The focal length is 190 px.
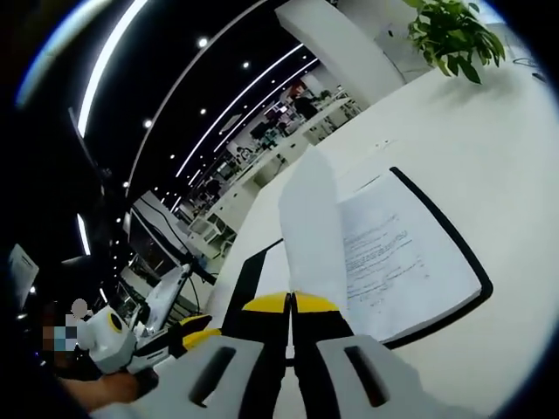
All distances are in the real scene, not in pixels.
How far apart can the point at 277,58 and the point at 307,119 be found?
2.053 m

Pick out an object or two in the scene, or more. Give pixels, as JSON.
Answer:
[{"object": "page", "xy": [311, 227]}]

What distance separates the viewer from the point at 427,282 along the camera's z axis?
5.52 inches

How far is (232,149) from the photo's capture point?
5.699 metres

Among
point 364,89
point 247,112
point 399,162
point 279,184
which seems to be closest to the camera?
point 399,162

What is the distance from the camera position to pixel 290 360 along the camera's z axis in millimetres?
191

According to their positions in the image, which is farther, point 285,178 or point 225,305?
point 285,178

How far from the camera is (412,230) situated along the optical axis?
200mm

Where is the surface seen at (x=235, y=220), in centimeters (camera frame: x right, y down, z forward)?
(-82.7, 10.2, 288.3)

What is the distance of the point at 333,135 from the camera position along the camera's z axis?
3.018 ft

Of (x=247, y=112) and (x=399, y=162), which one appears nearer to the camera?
(x=399, y=162)

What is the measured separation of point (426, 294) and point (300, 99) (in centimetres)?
478.8

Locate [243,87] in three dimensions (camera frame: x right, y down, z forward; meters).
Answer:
(-1.203, -3.486, 4.117)

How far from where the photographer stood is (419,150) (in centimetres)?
30.3

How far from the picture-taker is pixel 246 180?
2702 millimetres

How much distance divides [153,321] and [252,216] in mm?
630

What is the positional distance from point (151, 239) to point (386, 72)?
10.357 feet

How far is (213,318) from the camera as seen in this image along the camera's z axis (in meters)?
0.421
